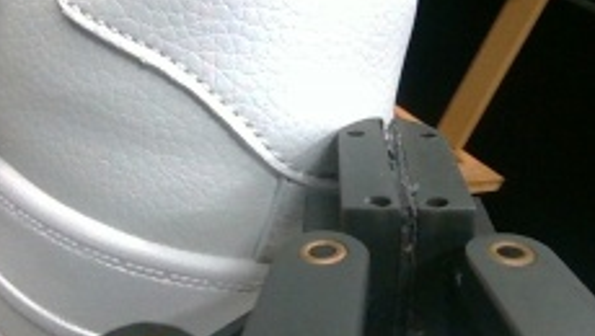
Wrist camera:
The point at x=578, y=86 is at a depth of 1.087 meters.
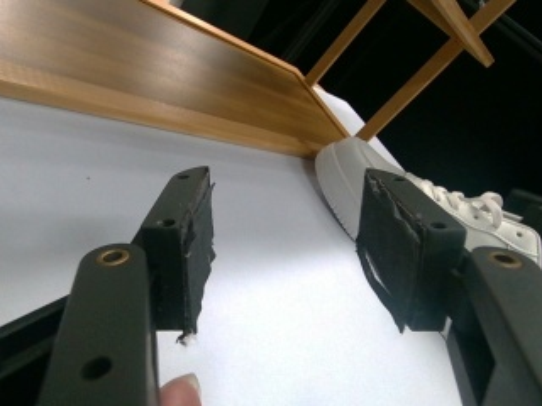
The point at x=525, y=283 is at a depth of 0.064 meters.
